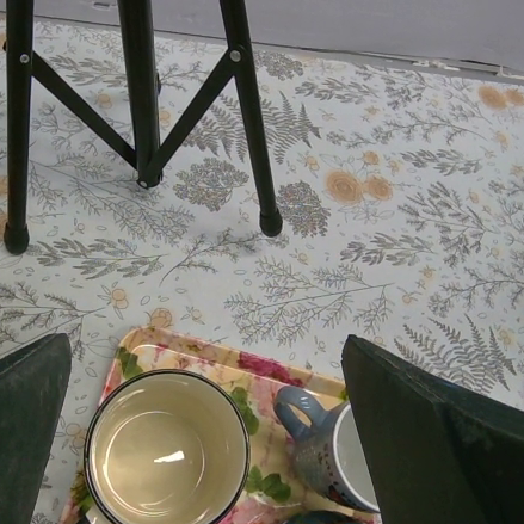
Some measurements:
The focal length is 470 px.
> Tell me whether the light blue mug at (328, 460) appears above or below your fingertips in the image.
below
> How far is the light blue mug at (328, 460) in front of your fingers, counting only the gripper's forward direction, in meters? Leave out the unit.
0.017
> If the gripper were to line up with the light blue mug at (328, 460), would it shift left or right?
right
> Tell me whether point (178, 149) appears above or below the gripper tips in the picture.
above
